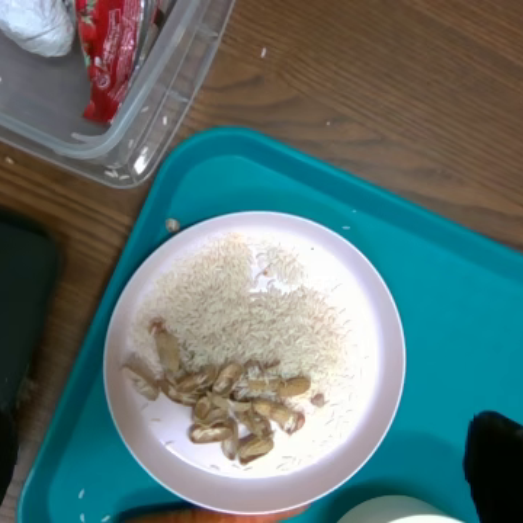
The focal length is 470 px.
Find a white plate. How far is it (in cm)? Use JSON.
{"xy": [223, 488], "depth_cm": 29.5}
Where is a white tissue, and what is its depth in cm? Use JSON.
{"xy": [32, 21], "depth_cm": 25.1}
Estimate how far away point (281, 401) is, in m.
0.301
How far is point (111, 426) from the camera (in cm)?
29.7
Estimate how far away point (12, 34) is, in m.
0.256
